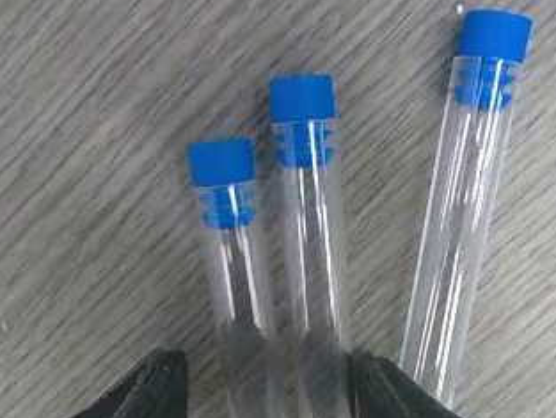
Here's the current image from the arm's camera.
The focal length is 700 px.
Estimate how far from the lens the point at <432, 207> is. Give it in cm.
about 14.6 centimetres
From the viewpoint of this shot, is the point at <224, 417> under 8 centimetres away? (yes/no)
no
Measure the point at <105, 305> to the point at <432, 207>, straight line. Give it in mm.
about 73 millimetres
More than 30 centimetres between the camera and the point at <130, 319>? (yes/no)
no
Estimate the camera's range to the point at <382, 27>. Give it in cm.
about 14.3 centimetres
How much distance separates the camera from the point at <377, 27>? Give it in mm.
about 143 millimetres
